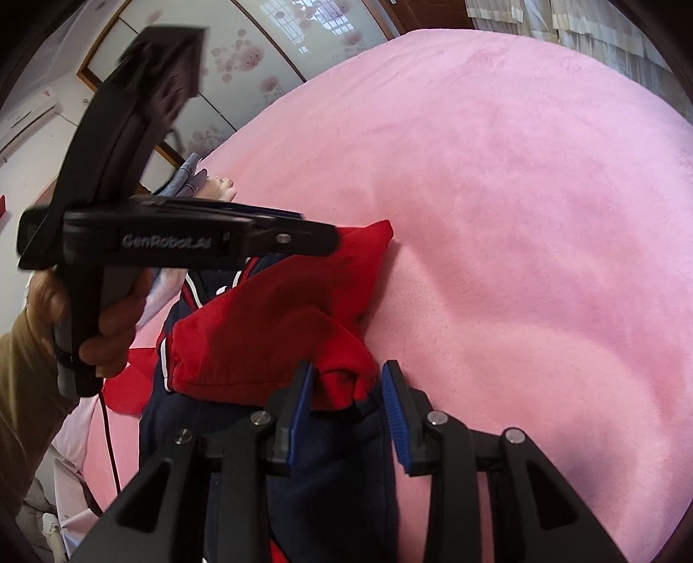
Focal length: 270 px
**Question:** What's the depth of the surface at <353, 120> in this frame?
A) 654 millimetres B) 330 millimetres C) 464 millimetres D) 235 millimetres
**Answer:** B

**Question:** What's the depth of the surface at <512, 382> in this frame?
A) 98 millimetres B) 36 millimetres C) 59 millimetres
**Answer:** A

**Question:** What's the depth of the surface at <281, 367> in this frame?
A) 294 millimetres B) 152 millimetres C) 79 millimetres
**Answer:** B

